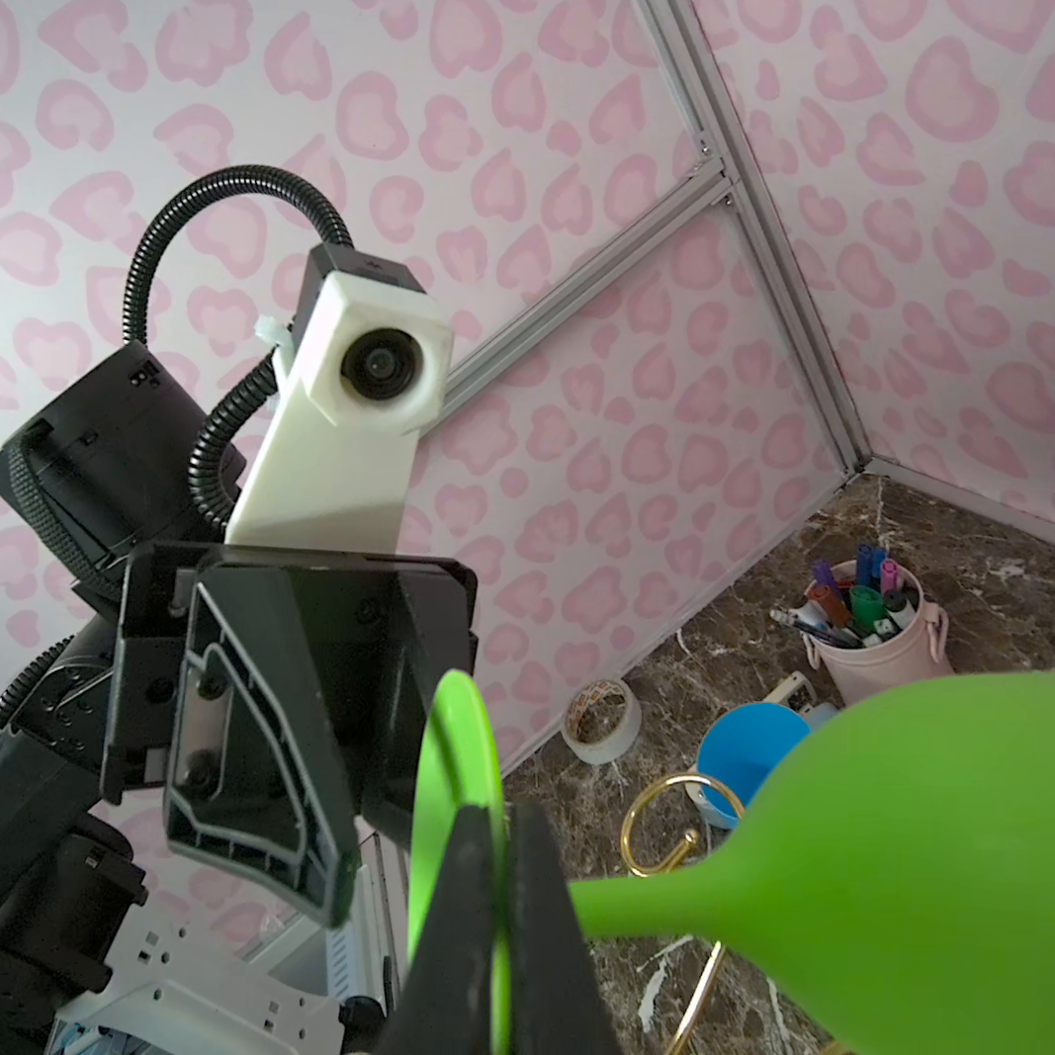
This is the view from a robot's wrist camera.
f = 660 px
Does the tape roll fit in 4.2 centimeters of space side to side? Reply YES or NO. NO
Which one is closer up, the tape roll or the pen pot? the pen pot
